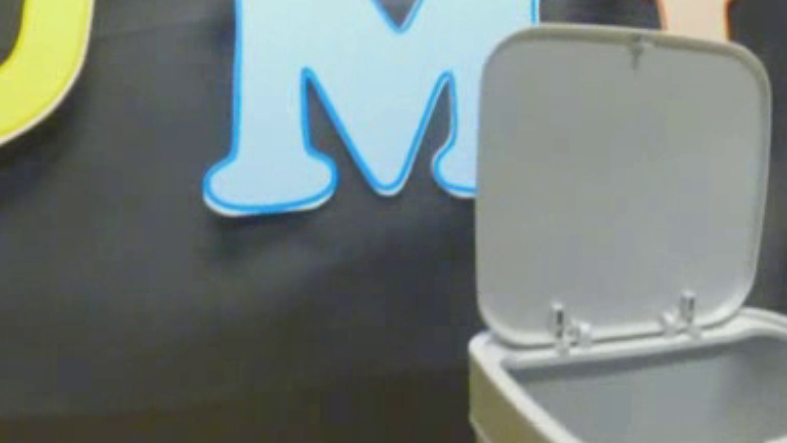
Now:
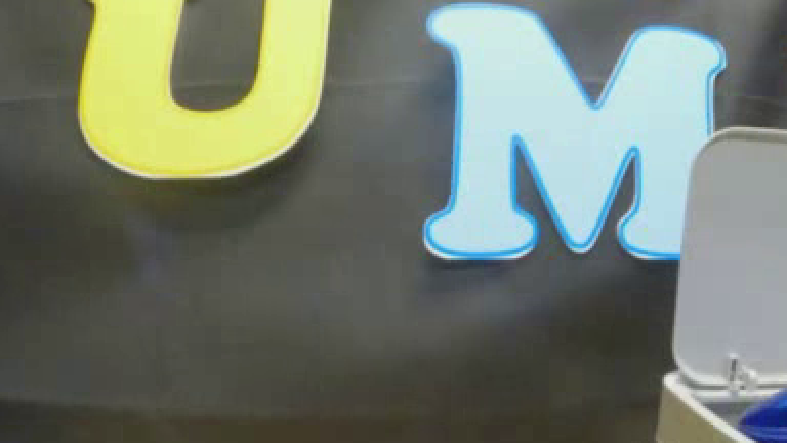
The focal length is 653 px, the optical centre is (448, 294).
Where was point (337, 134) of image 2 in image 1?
[111, 88]
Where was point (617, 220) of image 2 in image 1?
[432, 155]
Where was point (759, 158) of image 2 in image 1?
[571, 61]
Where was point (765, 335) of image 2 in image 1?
[597, 275]
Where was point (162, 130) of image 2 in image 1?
out of view
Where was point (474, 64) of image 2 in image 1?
out of view
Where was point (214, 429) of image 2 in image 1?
[17, 432]
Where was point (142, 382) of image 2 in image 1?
out of view
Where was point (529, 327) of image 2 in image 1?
[342, 285]
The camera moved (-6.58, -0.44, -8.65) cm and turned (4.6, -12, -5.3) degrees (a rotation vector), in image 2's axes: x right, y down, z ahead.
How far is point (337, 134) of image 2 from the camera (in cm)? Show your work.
Same point in image 1: (111, 88)
Lens distortion: too large to triangulate
Depth by eye ≈ 74.0 cm
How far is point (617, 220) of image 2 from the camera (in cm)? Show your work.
Same point in image 1: (432, 155)
Lens distortion: too large to triangulate
Depth by eye ≈ 76.6 cm
